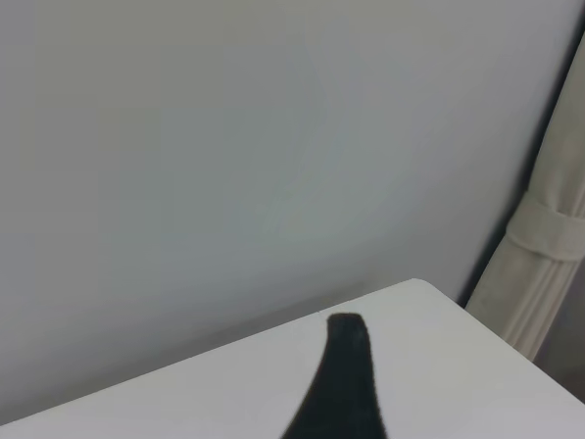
the grey wall near (219, 159) z-depth - 71.5cm
the pale tied curtain near (560, 237) observed depth - 125.5cm
depth reading for the surface at (287, 122) - 75.4cm
farther target (the surface at (146, 302), the surface at (64, 61)) - the surface at (146, 302)
nearer to lens (the surface at (556, 253) / the surface at (166, 262)) - the surface at (166, 262)
farther from camera (the surface at (506, 154) vs the surface at (114, 238)) - the surface at (506, 154)
the grey wall near (219, 159) distance from the pale tied curtain near (560, 237) - 84.8cm
